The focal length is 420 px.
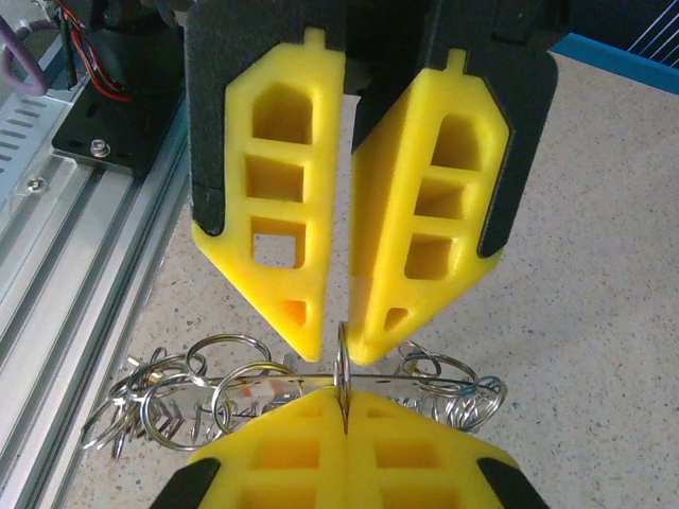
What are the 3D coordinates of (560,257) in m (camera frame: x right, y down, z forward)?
(0.206, -0.002, 0.387)

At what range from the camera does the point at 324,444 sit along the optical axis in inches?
2.66

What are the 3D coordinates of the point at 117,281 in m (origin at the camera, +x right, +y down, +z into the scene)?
(-0.154, 0.016, 0.284)

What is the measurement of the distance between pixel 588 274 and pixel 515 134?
368 mm

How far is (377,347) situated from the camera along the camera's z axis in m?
0.09

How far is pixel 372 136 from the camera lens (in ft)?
0.33

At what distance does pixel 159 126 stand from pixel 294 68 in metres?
0.31

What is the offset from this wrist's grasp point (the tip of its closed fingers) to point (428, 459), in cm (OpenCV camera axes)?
(1.3, -0.1, -2.3)

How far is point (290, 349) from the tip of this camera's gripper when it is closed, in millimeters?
204

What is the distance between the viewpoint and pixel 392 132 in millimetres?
85

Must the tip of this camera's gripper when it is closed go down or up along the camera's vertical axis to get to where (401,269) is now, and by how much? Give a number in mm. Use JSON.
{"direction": "up", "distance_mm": 32}

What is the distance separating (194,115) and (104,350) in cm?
24.6

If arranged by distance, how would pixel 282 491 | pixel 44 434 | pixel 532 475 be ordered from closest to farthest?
pixel 282 491, pixel 44 434, pixel 532 475

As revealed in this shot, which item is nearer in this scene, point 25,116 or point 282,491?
point 282,491

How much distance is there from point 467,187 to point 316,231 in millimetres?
31

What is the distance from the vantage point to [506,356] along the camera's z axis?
0.33m

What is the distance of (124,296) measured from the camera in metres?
0.28

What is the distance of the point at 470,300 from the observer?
344 mm

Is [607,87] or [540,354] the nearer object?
[540,354]

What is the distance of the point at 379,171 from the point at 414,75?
22 millimetres

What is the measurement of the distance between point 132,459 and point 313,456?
225mm

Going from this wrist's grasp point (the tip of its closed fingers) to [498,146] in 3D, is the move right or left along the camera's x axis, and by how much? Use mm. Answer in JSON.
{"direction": "right", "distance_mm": 29}

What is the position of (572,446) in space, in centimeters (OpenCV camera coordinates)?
(17.4, 14.2, 31.0)

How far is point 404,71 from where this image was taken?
81mm

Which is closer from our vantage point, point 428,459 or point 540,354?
point 428,459

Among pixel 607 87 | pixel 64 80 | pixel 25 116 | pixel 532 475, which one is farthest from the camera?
pixel 607 87

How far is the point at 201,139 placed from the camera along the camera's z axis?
0.233ft
